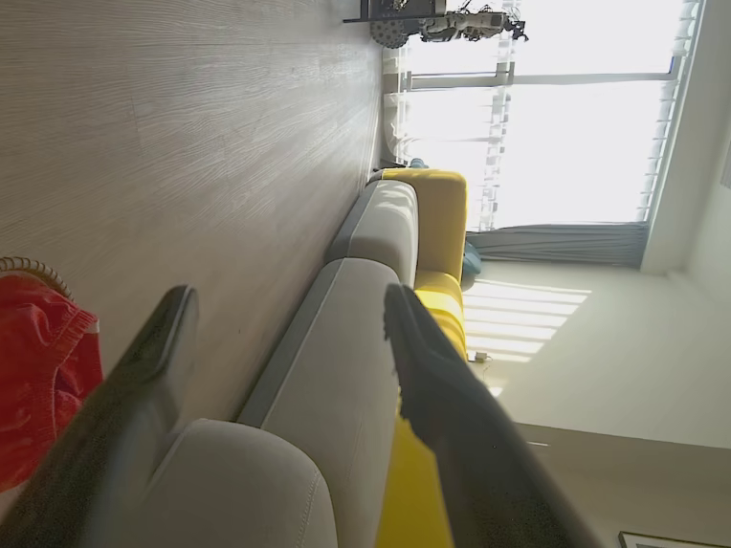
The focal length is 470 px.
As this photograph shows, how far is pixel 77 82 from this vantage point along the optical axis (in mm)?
560

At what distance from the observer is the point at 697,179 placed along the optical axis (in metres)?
3.891

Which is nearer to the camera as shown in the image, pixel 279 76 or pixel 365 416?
pixel 365 416

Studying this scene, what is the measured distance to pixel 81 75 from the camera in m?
0.569

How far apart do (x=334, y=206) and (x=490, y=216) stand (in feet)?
7.645

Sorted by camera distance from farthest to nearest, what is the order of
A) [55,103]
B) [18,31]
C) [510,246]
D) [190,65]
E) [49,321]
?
[510,246]
[190,65]
[55,103]
[18,31]
[49,321]

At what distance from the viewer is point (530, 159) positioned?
3.974m

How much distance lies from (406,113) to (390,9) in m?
0.950

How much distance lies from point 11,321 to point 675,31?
445.4 cm

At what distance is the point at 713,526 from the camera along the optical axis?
2.400 metres

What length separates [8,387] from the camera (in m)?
0.356

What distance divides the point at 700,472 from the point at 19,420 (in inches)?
119.48

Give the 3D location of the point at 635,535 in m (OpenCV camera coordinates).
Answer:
(1.220, 1.187, 2.321)

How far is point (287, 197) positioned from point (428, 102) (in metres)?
2.695

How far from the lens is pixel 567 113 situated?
3806 mm

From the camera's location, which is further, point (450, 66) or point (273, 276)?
point (450, 66)

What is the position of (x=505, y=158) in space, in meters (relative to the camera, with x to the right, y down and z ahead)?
(1.143, -0.962, 3.984)

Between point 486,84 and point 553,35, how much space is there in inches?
22.43

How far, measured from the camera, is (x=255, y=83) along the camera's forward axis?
1169mm

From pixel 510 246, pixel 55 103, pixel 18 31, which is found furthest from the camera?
pixel 510 246

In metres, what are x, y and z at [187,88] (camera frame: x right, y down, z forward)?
(-0.339, -0.354, 0.836)

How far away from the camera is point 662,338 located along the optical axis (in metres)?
3.322

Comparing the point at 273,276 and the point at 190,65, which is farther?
the point at 273,276
